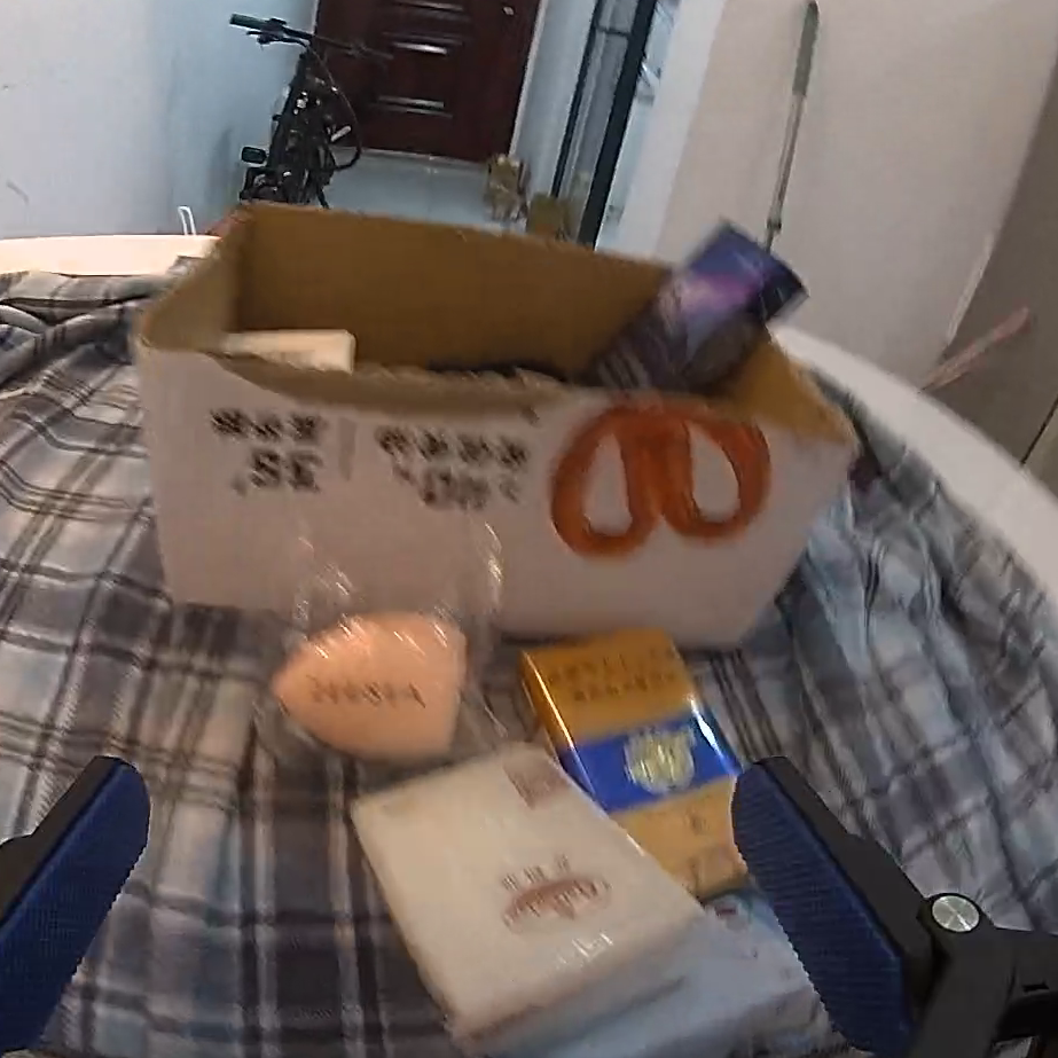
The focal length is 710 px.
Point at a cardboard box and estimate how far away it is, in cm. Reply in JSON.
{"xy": [479, 471], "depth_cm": 19.2}
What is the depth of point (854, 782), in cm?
19.0
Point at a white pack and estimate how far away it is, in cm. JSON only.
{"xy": [537, 896], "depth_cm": 13.4}
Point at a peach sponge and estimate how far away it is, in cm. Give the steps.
Position in the image: (370, 690)
Edge pixels: (272, 682), (464, 691)
Apparent size = √((464 - 272)² + (691 - 682)²) = 192 px
Physical size ≈ 5.0 cm
Distance from the camera = focal length · physical size / apparent size = 710 · 5.0 / 192 = 18.5 cm
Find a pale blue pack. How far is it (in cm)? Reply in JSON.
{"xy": [674, 1034], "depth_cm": 11.6}
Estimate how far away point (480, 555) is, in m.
0.210
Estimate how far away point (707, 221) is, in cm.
137.8
